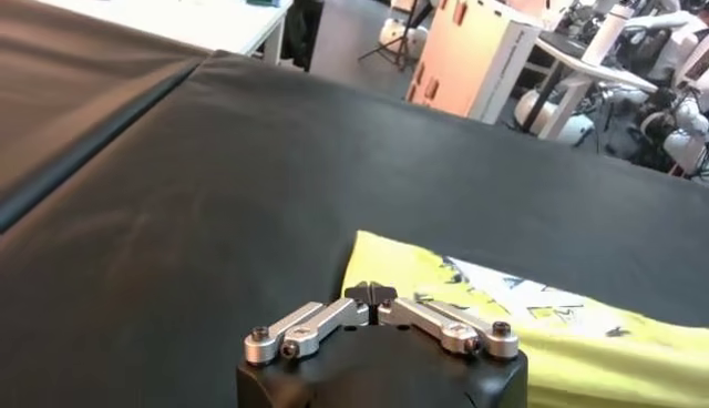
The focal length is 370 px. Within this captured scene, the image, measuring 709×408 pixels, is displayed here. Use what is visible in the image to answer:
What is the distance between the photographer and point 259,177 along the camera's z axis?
1.158 feet

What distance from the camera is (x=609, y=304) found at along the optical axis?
347 millimetres

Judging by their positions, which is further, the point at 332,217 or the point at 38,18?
the point at 38,18

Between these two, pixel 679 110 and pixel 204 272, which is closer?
pixel 204 272

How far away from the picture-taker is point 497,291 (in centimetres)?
28.8

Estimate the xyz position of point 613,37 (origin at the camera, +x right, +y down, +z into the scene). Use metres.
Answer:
(0.893, -0.582, 1.248)

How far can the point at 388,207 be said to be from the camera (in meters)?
0.37

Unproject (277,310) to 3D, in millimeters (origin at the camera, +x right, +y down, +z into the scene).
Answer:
(-54, 73, 251)

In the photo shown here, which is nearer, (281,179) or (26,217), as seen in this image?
(26,217)

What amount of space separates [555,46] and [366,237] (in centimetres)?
151.1

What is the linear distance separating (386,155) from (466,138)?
0.553 feet

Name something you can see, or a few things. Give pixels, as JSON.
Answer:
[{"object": "shirt", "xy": [577, 337]}]

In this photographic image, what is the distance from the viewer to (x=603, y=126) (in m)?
3.55

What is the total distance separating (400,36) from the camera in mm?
3597

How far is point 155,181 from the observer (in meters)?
0.31

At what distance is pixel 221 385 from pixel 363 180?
24.5 centimetres

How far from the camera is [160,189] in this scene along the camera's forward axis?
30.6cm

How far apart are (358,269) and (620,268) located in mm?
312
